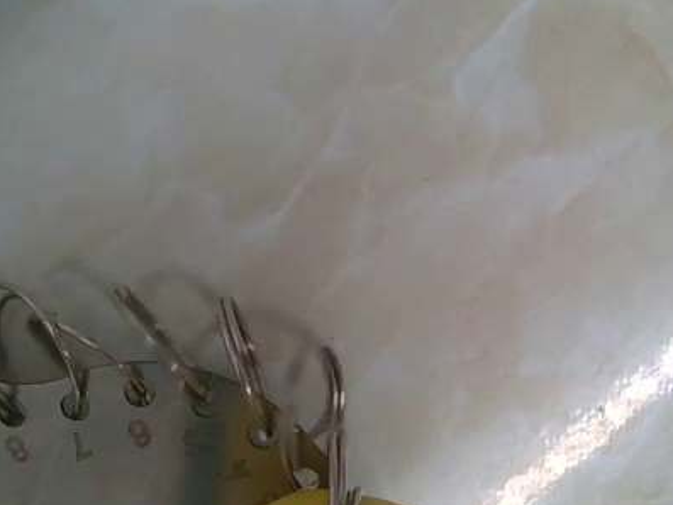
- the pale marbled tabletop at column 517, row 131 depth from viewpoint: 11 cm
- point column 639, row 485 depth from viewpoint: 11 cm
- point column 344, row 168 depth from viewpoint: 11 cm
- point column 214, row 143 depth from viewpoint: 11 cm
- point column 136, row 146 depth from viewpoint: 11 cm
